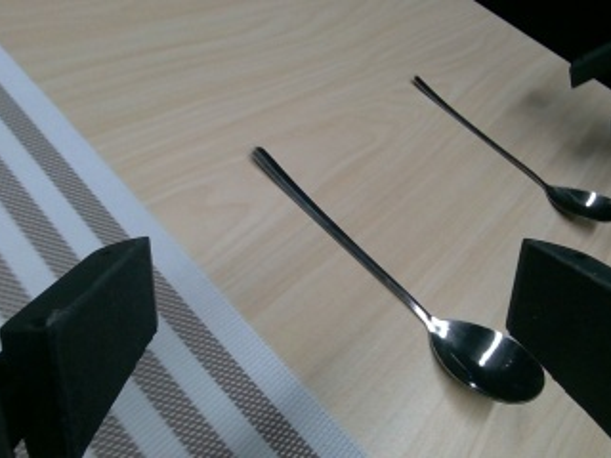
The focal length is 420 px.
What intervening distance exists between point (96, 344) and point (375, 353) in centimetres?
14.2

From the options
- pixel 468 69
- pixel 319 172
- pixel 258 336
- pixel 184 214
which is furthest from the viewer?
pixel 468 69

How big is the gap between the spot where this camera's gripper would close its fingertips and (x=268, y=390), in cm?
7.9

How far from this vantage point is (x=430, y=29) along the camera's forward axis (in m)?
0.420

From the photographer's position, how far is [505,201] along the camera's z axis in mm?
286

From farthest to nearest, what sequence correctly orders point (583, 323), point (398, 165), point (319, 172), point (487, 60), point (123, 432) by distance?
point (487, 60) → point (398, 165) → point (319, 172) → point (123, 432) → point (583, 323)

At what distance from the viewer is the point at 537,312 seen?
90 millimetres

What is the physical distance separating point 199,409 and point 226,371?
17mm

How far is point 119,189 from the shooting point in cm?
20.0

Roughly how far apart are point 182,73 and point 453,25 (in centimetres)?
31.9

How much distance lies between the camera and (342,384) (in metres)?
0.176

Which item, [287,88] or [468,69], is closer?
[287,88]

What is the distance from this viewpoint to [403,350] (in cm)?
19.5

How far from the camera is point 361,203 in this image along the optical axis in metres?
0.244

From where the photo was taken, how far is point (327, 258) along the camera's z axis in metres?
0.213

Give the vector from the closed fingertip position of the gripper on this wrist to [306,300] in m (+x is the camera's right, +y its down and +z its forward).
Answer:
(-0.007, 0.026, 0.081)

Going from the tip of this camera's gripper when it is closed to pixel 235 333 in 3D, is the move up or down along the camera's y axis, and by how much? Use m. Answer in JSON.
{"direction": "down", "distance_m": 0.037}

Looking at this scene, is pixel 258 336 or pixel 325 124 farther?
pixel 325 124

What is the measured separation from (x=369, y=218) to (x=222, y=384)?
12.4cm

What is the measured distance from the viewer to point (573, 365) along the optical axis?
0.081 m

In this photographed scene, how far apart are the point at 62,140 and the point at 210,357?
13.6cm

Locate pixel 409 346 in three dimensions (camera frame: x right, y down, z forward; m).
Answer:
(0.049, 0.056, 0.197)

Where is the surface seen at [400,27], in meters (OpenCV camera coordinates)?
(0.091, -0.195, 0.402)

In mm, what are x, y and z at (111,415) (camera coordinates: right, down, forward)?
(-68, 66, 144)

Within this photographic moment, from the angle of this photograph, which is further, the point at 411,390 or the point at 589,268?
the point at 411,390

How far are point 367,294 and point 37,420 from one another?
16.2 cm

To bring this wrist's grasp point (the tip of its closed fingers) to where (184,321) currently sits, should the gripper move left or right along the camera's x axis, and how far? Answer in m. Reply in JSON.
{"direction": "left", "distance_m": 0.057}
